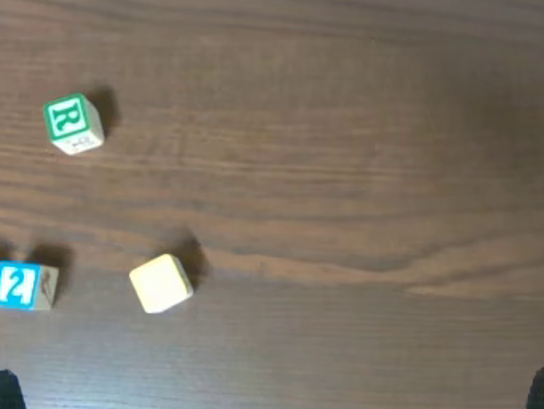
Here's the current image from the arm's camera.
1. Need depth of the surface at (254, 392) from the camera. Report lengths in millimetres. Leave out the unit.
353
2. If I drew a straight line from the surface at (197, 168) to the surface at (342, 111), how long would it be? Report lengths in millimetres. Leave out the unit.
118
3. distance camera the surface at (480, 373)
Report lengths in millimetres. Leave out the unit.
352
4. The surface at (254, 392) is how far from the surface at (517, 301)? Report lengths in millimetres. Leave out the unit.
195
5. distance the surface at (452, 181) and the surface at (480, 373)
Report lengths in millimetres. Leave out the unit.
136
6. From where this photo was taken, how far away is the surface at (517, 301)? Report lengths in millimetres. Leave out the unit.
361
